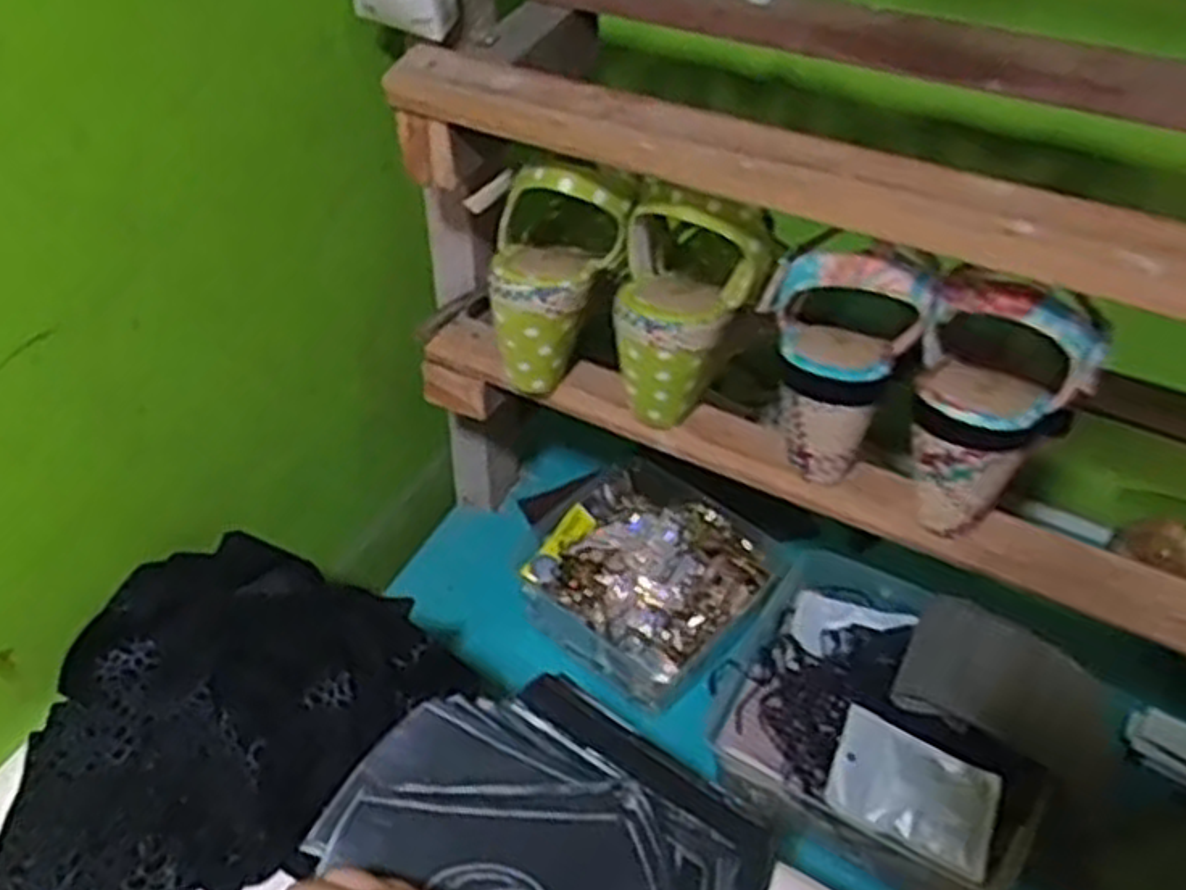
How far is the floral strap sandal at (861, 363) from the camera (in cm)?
57.9
